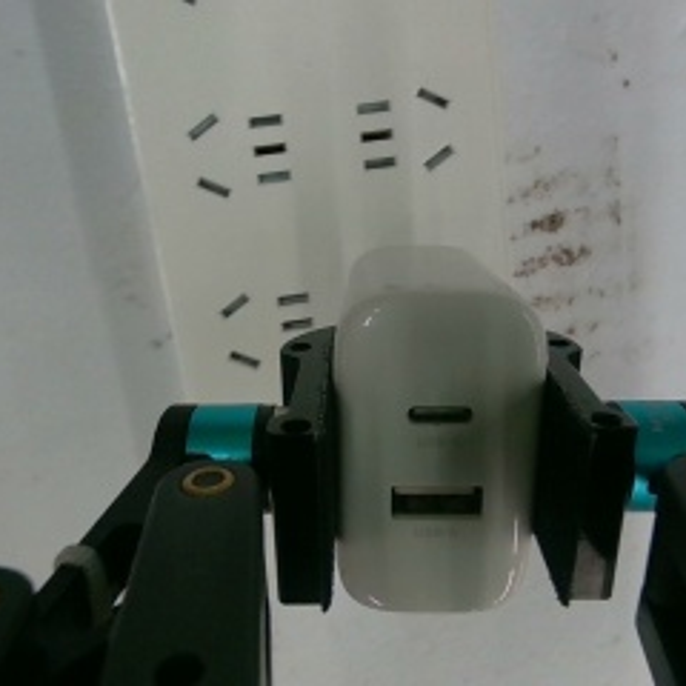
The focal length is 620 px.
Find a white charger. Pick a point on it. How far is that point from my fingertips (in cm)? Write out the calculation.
Where the fingertips would meet: pixel (408, 378), depth ≈ 11.2 cm
White charger: pixel (441, 430), depth ≈ 8.8 cm
Forward = object depth - fingertip depth = 8.8 - 11.2 = -2.4 cm
Right of the fingertips ≈ 0.3 cm
Down from the fingertips ≈ 0.6 cm
Total distance = √(forward² + right² + down²) = √((-2.4)² + 0.3² + 0.6²) = 2.5 cm
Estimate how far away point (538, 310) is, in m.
0.189
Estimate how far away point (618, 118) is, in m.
0.179
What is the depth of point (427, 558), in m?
0.093
